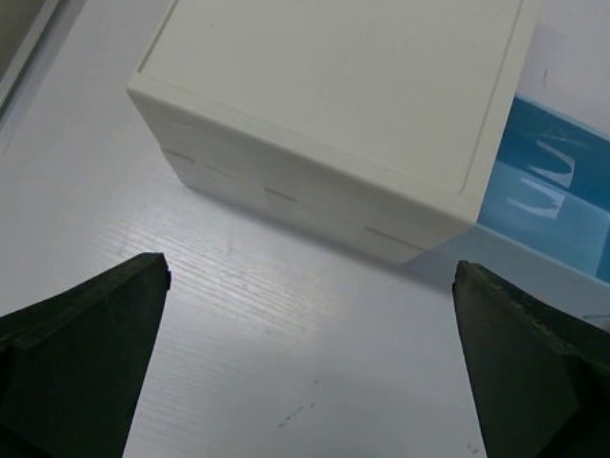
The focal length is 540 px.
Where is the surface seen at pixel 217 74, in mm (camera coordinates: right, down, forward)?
(-40, -70, 241)

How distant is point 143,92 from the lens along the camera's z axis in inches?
9.35

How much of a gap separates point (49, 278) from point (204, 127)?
0.201 metres

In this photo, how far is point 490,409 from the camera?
0.116 metres

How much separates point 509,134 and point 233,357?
231mm

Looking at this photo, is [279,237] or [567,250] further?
[279,237]

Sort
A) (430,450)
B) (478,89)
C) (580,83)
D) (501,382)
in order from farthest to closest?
(580,83) → (430,450) → (478,89) → (501,382)

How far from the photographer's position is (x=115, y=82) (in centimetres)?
40.7

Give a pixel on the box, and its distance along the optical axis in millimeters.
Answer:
[356, 30], 249 millimeters

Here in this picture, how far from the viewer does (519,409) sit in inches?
3.86

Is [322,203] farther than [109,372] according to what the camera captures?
Yes

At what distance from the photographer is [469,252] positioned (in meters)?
0.283

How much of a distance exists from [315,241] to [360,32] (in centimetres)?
17.7

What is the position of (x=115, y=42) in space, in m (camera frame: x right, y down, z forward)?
(-0.147, -0.144, 0.413)

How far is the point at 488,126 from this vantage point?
24.4cm

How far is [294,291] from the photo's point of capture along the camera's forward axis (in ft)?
1.264

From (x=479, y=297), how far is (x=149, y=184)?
0.315 m

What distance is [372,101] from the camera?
24.3cm
